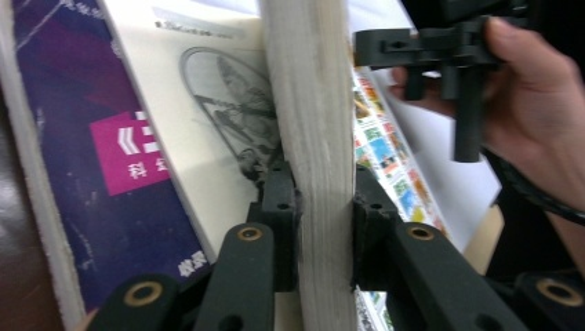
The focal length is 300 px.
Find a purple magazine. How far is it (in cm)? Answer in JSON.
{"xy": [104, 138], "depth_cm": 9.3}
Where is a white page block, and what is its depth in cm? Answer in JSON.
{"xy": [308, 104], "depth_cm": 9.1}
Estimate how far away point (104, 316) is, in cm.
4.8
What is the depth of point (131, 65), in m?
0.110
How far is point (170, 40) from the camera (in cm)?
12.8
